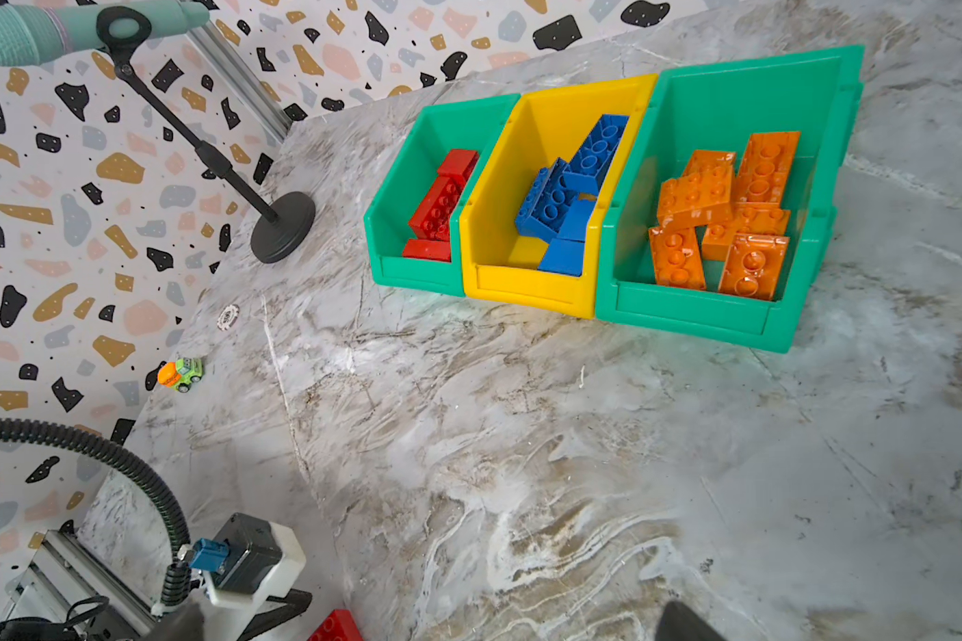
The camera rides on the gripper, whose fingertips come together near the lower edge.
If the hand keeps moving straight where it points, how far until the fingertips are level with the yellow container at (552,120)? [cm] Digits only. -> 41.6
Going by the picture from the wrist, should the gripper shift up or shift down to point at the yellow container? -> up
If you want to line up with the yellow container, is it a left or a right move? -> right
